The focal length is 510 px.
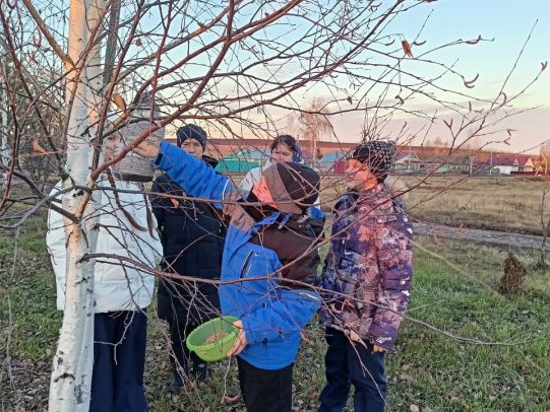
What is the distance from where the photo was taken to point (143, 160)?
2.46 meters

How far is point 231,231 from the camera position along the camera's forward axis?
2.55m

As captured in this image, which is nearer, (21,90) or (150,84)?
(150,84)

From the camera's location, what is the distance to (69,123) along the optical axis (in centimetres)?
163

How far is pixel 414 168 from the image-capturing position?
1.45 m

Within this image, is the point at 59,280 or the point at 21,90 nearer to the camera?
the point at 21,90

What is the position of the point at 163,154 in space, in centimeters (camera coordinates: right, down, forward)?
(-56, -26, 257)

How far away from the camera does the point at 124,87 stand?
1.71 m

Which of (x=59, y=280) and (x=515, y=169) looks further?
(x=59, y=280)

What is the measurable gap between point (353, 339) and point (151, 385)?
2.15m

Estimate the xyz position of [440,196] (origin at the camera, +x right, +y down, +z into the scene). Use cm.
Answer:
(47, -3, 142)

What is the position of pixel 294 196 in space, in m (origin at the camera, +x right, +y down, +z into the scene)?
(0.08, -0.04, 2.04)

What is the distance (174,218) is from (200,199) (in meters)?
2.48

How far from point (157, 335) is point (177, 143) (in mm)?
3106

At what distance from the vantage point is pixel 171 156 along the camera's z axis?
2.62 metres

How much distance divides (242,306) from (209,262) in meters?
1.87

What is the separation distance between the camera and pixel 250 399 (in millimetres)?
2533

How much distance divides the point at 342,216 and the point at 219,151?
48cm

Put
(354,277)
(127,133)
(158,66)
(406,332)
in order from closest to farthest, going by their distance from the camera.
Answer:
(158,66) < (127,133) < (354,277) < (406,332)

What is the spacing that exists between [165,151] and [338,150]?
124 cm

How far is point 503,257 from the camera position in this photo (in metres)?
9.98

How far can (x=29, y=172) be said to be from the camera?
230 centimetres

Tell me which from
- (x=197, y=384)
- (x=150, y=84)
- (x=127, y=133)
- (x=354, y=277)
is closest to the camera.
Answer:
(x=150, y=84)
